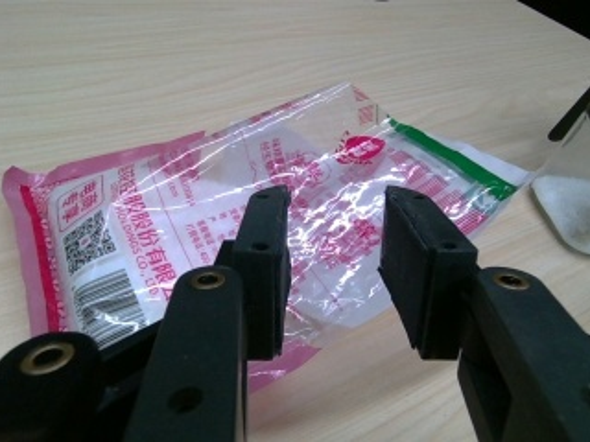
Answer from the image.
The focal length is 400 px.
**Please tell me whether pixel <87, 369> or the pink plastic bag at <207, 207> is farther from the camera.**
The pink plastic bag at <207, 207> is the more distant one.

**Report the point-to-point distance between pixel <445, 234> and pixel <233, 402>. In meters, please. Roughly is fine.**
Around 0.06 m.

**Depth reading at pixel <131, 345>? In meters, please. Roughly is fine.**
I'd say 0.07 m.

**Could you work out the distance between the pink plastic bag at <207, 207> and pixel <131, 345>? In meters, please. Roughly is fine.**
~0.12 m

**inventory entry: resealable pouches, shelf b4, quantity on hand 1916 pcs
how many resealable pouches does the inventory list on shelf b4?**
1916 pcs

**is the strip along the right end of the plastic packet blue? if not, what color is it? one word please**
green

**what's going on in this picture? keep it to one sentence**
a black two-fingered gripper is held open over a shiny, clear and pink printed plastic packet lying on a light wood-look surface.

